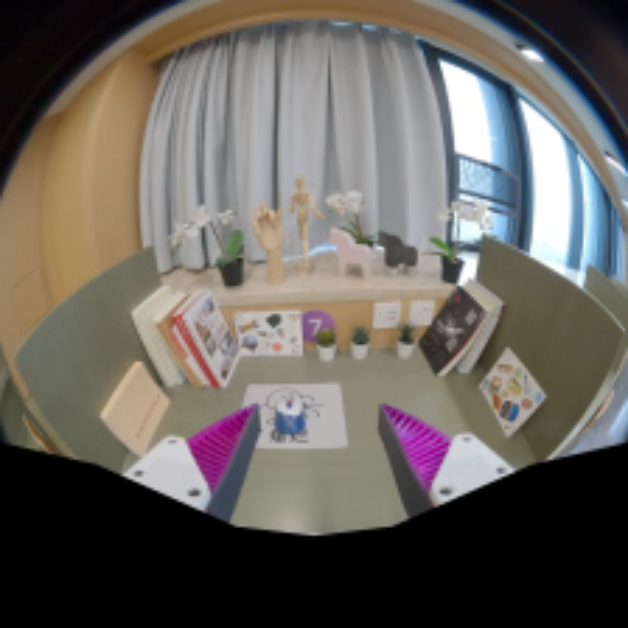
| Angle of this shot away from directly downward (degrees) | 61 |
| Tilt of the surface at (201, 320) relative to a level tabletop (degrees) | 76 |
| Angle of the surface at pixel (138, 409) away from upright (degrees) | 11 |
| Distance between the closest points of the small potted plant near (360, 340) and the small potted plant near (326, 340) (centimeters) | 5.4 |
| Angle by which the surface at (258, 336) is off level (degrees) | 81 |
